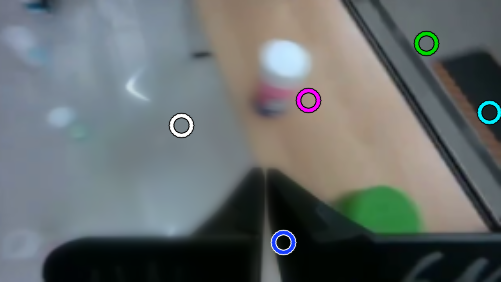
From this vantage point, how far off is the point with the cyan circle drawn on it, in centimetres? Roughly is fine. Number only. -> 158
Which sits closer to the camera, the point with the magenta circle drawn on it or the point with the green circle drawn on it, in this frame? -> point with the magenta circle drawn on it
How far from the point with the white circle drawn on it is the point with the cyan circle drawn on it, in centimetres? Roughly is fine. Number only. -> 194
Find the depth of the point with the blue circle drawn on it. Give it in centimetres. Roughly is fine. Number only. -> 9
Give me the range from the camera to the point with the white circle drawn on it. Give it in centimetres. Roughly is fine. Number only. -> 42
